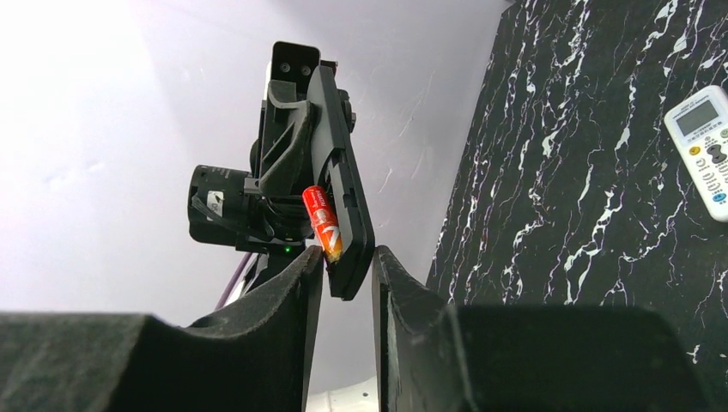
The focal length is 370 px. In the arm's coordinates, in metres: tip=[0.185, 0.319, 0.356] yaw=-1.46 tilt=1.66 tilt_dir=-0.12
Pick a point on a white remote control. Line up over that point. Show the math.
White remote control: at (696, 122)
Going straight down, the gripper lands at: (345, 253)
Offset right in the image ≈ 0.089 m
Offset up in the image ≈ 0.211 m
Image right, in the arm's axes = (cos(yaw), sin(yaw)) = (cos(-1.46), sin(-1.46)) = (0.111, -0.994)
Image up, in the arm's axes = (-sin(yaw), cos(yaw)) = (0.994, 0.111)
Move = offset right × image right + offset up × image up = 0.089 × (0.111, -0.994) + 0.211 × (0.994, 0.111) = (0.220, -0.065) m
Target = tip + move = (0.185, 0.319) + (0.220, -0.065) = (0.405, 0.254) m
Length of the move = √(0.220² + (-0.065)²) = 0.229 m
Lined up before moving (within 0.02 m)? 0.229 ≥ 0.02, so no
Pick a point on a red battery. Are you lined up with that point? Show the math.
Red battery: at (324, 223)
Going straight down, the gripper lands at: (345, 253)
Offset right in the image ≈ 0.004 m
Offset up in the image ≈ 0.010 m
Image right, in the arm's axes = (cos(yaw), sin(yaw)) = (cos(-1.46), sin(-1.46)) = (0.111, -0.994)
Image up, in the arm's axes = (-sin(yaw), cos(yaw)) = (0.994, 0.111)
Move = offset right × image right + offset up × image up = 0.004 × (0.111, -0.994) + 0.010 × (0.994, 0.111) = (0.010, -0.003) m
Target = tip + move = (0.185, 0.319) + (0.010, -0.003) = (0.195, 0.316) m
Length of the move = √(0.010² + (-0.003)²) = 0.010 m
Lined up (within 0.02 m)? 0.010 < 0.02, so yes
